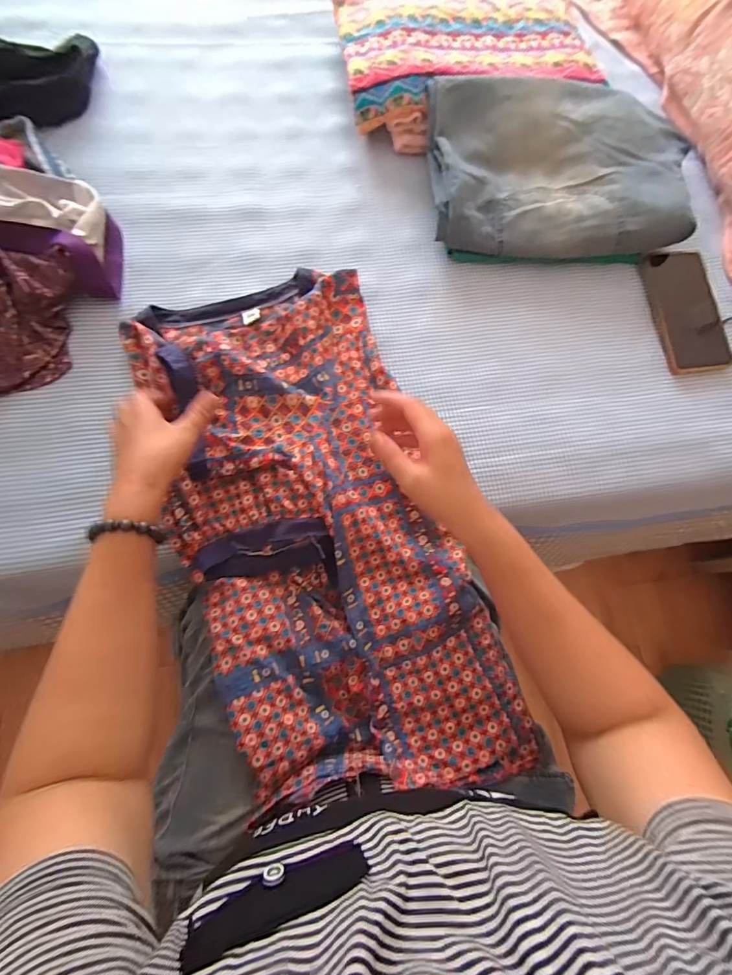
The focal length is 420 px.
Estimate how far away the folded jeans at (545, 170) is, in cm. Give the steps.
Edges: (428, 154), (687, 154)
True size ≈ 33.2 cm
Size in the image = 687 - 428 = 259 px
Distance from the camera = focal length × true size / size in the image = 420 × 33.2 / 259 = 53.8 cm
